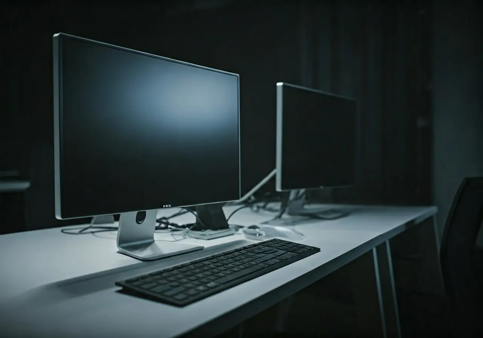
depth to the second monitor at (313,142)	210 centimetres
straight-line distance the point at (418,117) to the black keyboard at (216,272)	185 centimetres
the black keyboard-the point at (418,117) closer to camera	the black keyboard
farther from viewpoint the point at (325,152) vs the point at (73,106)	the point at (325,152)
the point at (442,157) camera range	285 centimetres
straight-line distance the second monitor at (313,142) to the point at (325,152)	10 centimetres
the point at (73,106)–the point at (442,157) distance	202 centimetres
